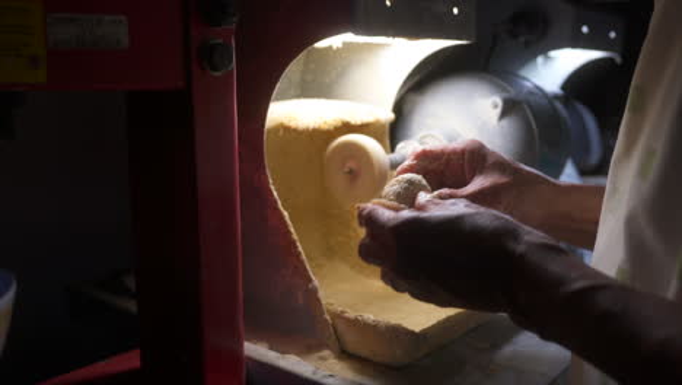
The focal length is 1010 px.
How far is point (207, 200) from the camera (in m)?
0.929
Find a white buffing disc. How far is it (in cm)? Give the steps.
Location: (356, 168)
Endpoints: (354, 134), (356, 201)
Span in the image = sqrt((356 - 354)**2 + (201 - 134)**2) = 67 px
Real span ~ 8.0 cm
Distance from the camera = focal length * real span / span in the image = 1010 * 8.0 / 67 = 120.6 cm
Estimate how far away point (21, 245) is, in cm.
122.5
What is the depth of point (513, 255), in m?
0.864
